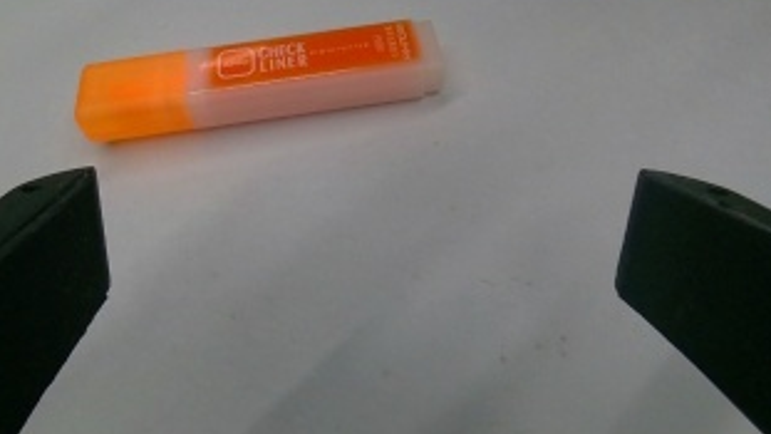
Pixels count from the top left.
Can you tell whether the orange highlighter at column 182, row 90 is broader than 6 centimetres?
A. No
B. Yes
A.

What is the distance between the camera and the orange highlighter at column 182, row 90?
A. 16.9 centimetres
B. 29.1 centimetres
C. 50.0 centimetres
A.

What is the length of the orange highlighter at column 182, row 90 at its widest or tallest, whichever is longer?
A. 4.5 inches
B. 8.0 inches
A.

